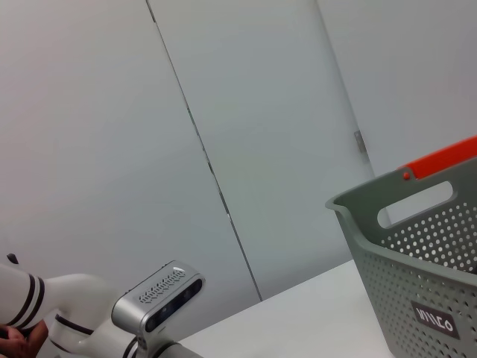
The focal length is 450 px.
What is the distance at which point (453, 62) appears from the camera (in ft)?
2.20

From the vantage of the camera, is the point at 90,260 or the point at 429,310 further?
the point at 90,260

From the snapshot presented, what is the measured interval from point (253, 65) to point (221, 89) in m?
0.08

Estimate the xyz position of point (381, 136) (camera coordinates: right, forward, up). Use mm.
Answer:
(254, 835, 81)

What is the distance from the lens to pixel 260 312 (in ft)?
2.57

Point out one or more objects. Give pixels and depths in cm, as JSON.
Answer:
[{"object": "bin", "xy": [417, 246], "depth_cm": 56.8}]

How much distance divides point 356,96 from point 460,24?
9.48 inches

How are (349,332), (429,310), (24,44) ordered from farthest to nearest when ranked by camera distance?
(24,44), (349,332), (429,310)

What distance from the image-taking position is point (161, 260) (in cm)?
88.5

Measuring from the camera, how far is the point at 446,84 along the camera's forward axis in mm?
686

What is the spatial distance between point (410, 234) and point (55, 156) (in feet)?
2.09

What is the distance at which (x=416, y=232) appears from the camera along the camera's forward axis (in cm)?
56.8

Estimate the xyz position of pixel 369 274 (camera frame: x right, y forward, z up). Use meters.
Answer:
(0.130, 0.471, -0.097)

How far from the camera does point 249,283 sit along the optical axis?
90.4 cm

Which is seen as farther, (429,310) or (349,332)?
(349,332)

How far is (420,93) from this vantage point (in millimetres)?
718

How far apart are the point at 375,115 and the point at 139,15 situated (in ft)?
1.55

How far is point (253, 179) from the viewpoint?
2.900ft
